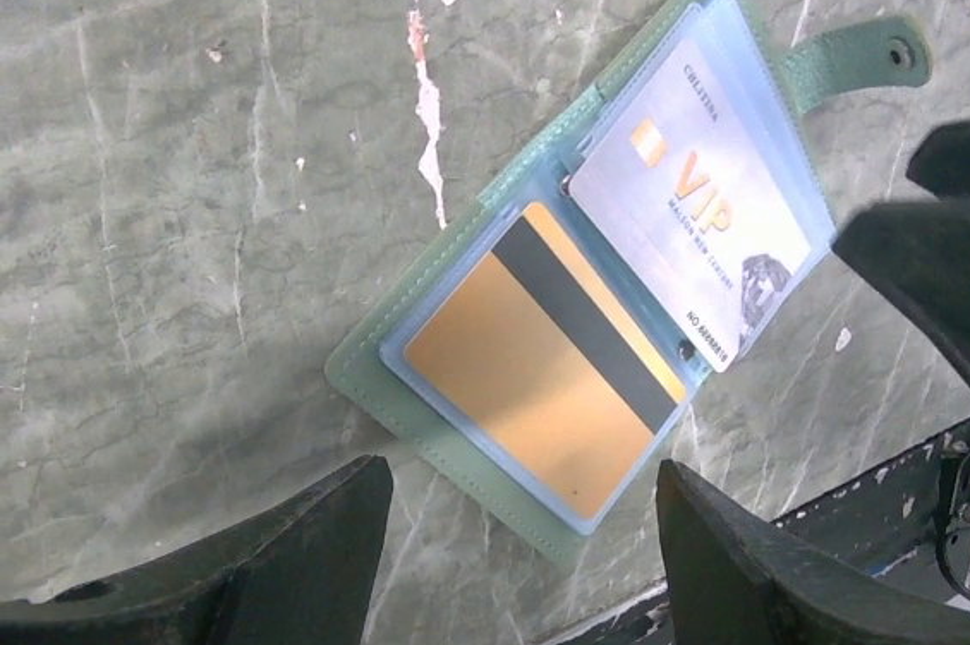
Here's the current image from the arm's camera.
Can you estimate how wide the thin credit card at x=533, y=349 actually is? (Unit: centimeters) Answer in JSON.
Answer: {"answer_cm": 5.5}
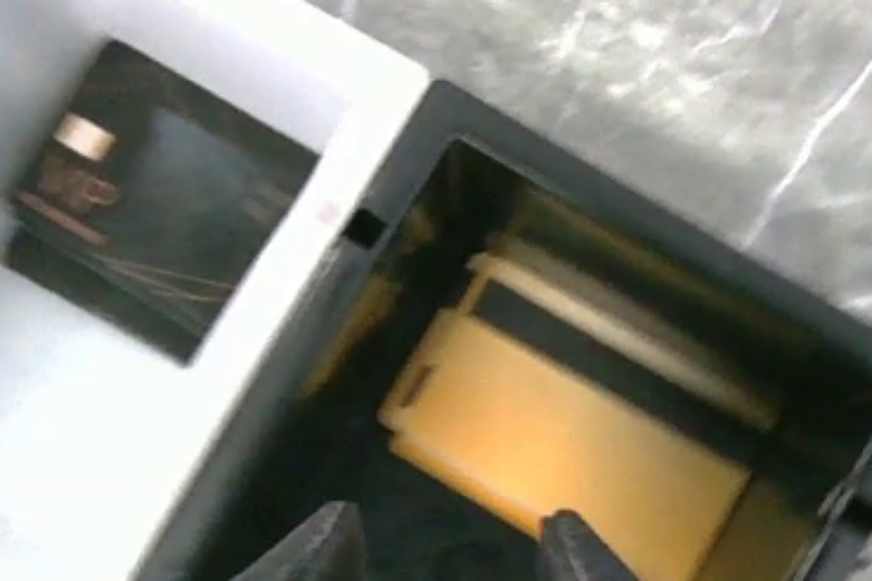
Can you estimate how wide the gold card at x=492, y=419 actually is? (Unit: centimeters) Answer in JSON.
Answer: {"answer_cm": 4.2}
